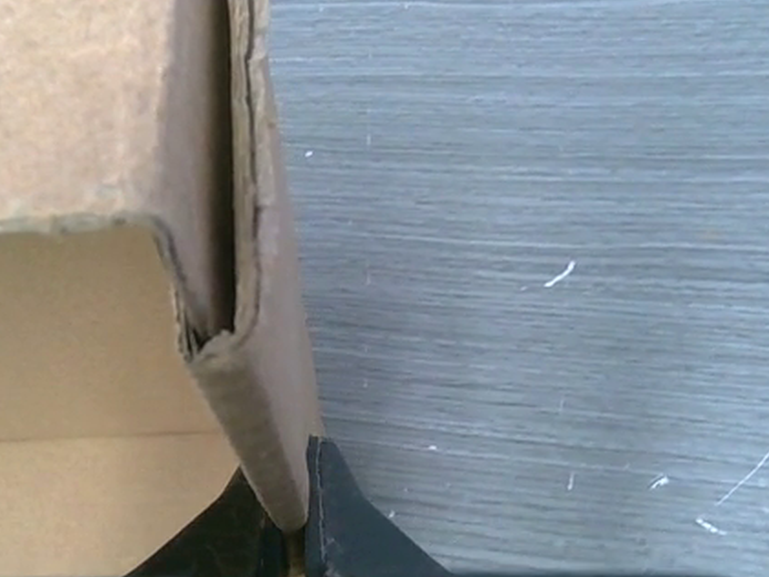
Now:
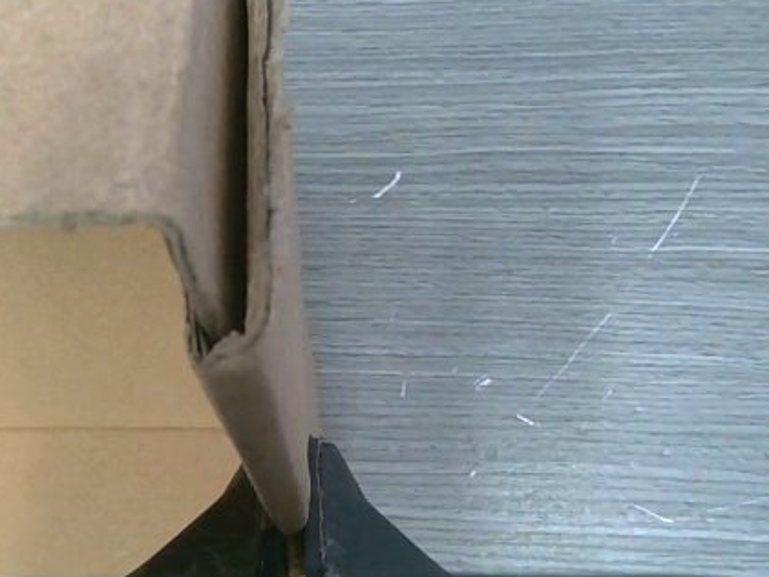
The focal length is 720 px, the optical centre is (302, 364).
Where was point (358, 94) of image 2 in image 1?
[533, 187]
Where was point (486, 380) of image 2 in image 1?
[663, 479]
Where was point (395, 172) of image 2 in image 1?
[568, 262]
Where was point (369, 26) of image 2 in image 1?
[546, 126]
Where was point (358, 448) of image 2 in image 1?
[517, 539]
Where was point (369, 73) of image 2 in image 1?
[544, 169]
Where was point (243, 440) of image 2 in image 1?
on the gripper
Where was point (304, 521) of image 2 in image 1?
on the gripper
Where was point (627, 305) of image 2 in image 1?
out of view
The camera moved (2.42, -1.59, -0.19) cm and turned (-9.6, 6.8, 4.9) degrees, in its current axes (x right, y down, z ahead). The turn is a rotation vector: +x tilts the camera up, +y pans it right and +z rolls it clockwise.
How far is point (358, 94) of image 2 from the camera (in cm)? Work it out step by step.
In image 1: (533, 187)
Lens distortion: small
With the camera's turn undone = (533, 187) rotated by (9.6, -6.8, -4.9) degrees = (431, 43)
Parallax in x = 431 − 358 = 73 px
Pixels from centre = 431 − 302 = 129 px
Depth = (focal length × move right − pixels from centre × move ahead) / parallax = (720 × 2.42 − 129 × (-0.19)) / 73 = (1742.4 − (-24.51)) / 73 = 1766.91 / 73 = 24.2 cm
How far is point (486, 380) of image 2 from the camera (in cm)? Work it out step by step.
In image 1: (663, 479)
Lens distortion: small
With the camera's turn undone = (663, 479) rotated by (9.6, -6.8, -4.9) degrees = (562, 329)
Parallax in x = 562 − 486 = 76 px
Pixels from centre = 562 − 302 = 260 px
Depth = (focal length × move right − pixels from centre × move ahead) / parallax = (720 × 2.42 − 260 × (-0.19)) / 76 = (1742.4 − (-49.4)) / 76 = 1791.8 / 76 = 23.6 cm
